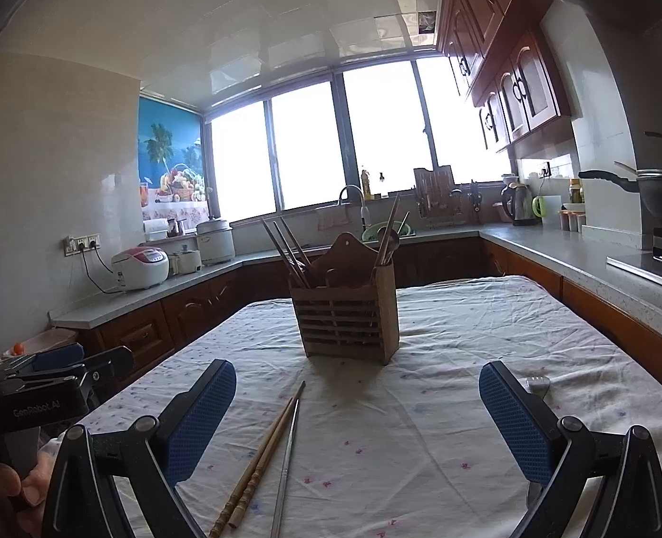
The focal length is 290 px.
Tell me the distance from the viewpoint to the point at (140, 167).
1.75 m
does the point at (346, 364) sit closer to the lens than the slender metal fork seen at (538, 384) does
no
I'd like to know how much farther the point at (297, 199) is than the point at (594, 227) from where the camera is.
1.77 m
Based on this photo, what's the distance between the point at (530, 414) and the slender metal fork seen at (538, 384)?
0.26 m
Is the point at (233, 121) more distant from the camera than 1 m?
yes
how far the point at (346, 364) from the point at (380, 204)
1.78 m
